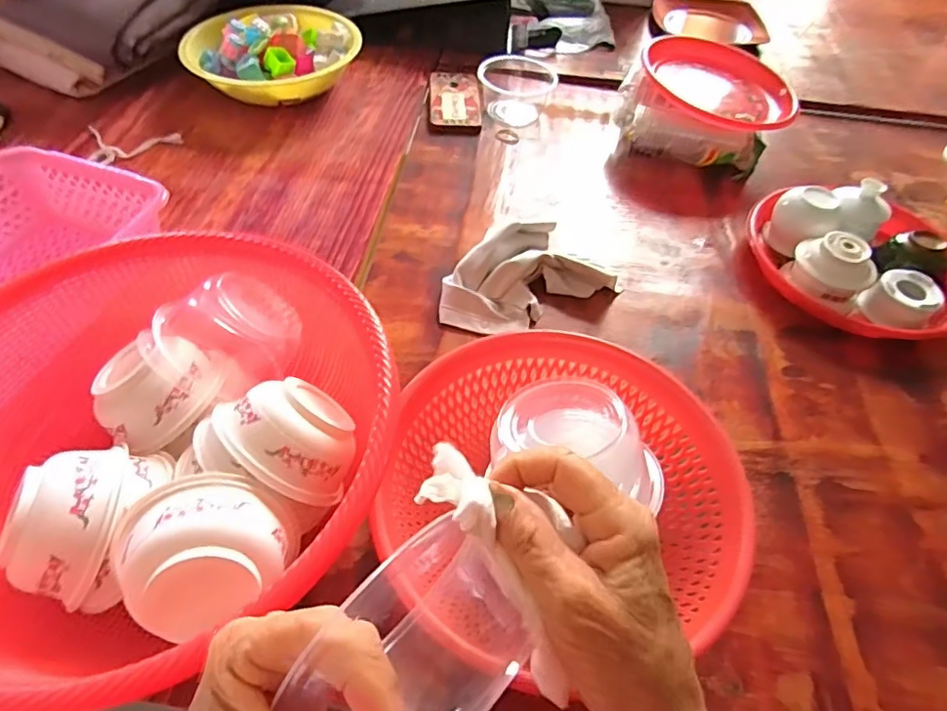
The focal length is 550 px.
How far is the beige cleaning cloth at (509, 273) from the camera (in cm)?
60.3
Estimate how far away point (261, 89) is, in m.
0.792
